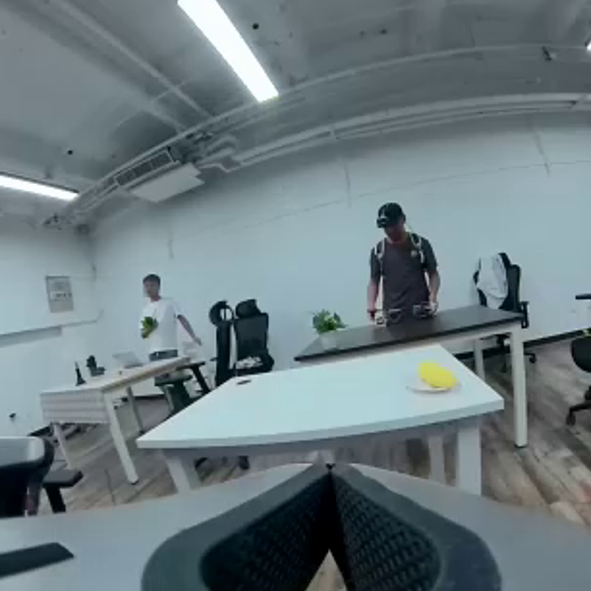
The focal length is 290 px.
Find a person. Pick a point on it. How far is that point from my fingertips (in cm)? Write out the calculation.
Where the fingertips would meet: pixel (312, 459), depth ≈ 10.7 cm
Person: pixel (396, 273), depth ≈ 214.5 cm
Forward = object depth − fingertip depth = 214.5 − 10.7 = 203.8 cm
Right of the fingertips ≈ 50.7 cm
Down from the fingertips ≈ -41.9 cm
Distance = √(forward² + right² + down²) = √(203.8² + 50.7² + (-41.9)²) = 214.2 cm
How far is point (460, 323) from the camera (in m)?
1.50
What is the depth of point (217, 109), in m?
3.10
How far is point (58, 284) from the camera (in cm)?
380.3
